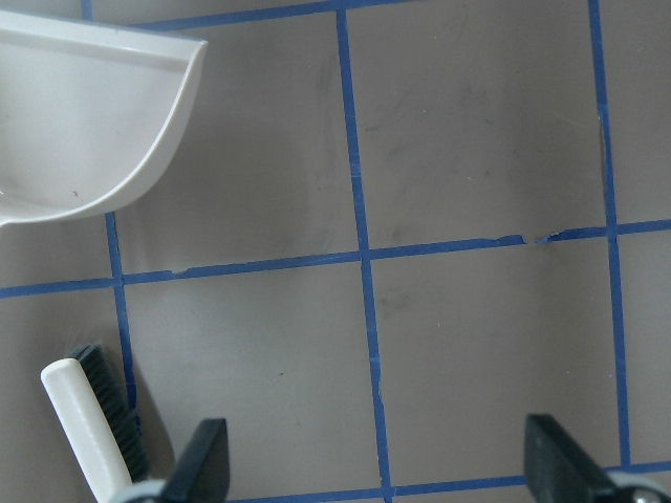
distance, fingertips to the white brush handle seen at x=70, y=393 ... 372 mm.
the white dustpan seen at x=96, y=96 side relative to gripper (left/right) ... Left.
Camera frame vertical offset sign from the gripper's centerline for the white dustpan seen at x=96, y=96 ... Up.
